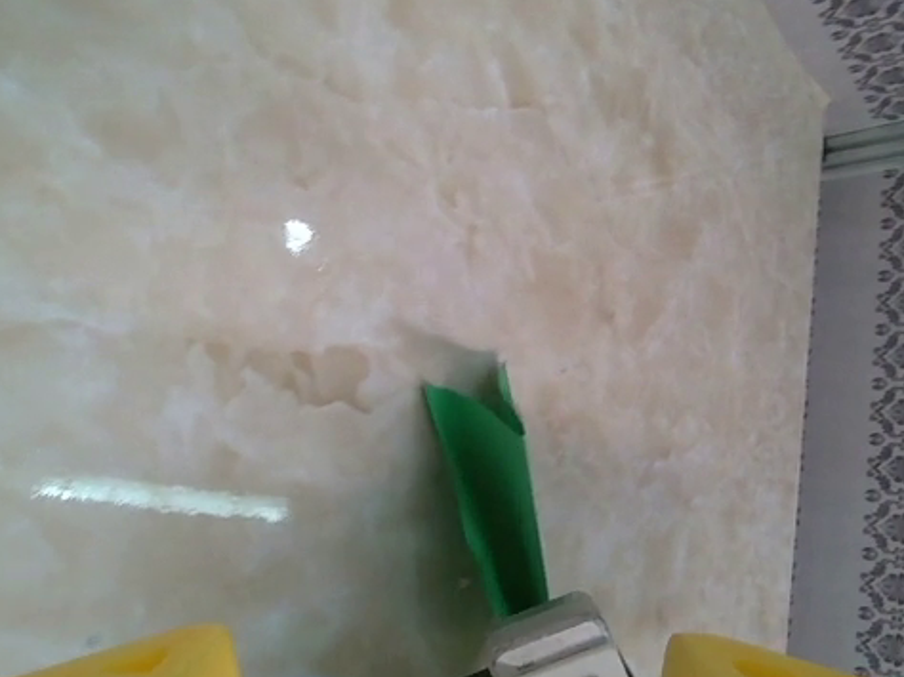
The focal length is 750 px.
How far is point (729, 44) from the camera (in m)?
0.598
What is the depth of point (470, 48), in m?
0.364
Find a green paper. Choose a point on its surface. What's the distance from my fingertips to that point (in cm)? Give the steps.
Where the fingertips would meet: at (451, 665), depth ≈ 9.4 cm
Green paper: at (481, 433), depth ≈ 34.9 cm
Ahead = object depth - fingertip depth = 34.9 - 9.4 = 25.5 cm
Right of the fingertips ≈ 1.6 cm
Down from the fingertips ≈ -1.5 cm
Total distance = √(ahead² + right² + down²) = √(25.5² + 1.6² + (-1.5)²) = 25.6 cm
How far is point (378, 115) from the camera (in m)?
0.320
